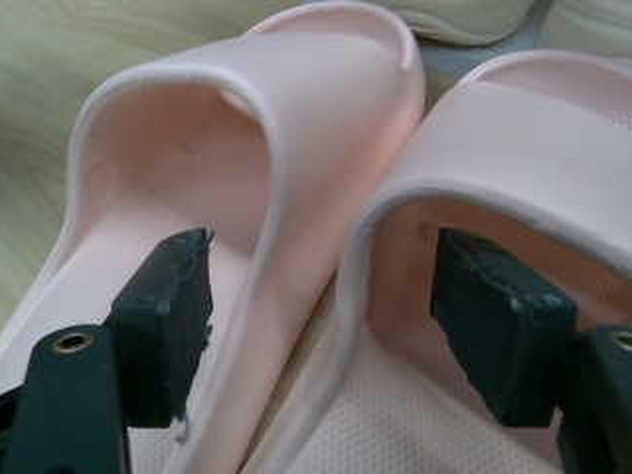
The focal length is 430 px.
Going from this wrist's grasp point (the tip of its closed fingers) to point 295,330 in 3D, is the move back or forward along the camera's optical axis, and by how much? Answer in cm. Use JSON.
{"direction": "forward", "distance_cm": 3.4}

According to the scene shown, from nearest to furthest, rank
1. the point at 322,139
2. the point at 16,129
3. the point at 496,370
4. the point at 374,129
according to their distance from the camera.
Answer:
the point at 496,370 → the point at 322,139 → the point at 374,129 → the point at 16,129

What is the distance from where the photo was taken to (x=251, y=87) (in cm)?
11.3

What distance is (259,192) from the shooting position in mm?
185

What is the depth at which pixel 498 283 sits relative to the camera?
80mm

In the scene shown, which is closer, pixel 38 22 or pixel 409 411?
pixel 409 411

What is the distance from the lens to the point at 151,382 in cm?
7.1

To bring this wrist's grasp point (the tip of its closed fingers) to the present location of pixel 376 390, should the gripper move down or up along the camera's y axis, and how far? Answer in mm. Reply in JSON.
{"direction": "down", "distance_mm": 41}

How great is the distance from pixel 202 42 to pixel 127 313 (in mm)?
246

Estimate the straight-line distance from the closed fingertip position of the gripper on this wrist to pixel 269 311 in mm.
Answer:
27

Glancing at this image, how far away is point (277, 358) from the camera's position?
0.140 m

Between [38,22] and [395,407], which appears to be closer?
[395,407]

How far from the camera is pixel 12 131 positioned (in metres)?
0.239

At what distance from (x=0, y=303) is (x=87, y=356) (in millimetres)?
151

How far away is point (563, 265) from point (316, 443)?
101 mm

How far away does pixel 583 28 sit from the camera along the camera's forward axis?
0.173m

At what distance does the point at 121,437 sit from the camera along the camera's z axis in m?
0.050

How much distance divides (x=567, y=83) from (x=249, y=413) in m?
0.167

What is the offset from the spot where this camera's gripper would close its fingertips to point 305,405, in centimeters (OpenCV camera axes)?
(-0.5, 4.7, 2.7)

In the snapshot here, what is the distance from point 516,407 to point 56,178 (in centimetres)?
22.5

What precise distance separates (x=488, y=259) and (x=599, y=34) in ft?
0.445

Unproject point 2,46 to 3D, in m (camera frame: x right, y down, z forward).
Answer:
(-0.228, -0.139, 0.295)

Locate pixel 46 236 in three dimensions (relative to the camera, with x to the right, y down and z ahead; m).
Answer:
(-0.127, 0.000, 0.192)

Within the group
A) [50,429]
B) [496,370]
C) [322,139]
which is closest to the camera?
[50,429]

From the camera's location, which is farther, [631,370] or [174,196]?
[174,196]

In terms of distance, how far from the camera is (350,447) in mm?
132

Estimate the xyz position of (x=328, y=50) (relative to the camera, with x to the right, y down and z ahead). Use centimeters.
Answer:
(0.4, -6.3, 14.4)
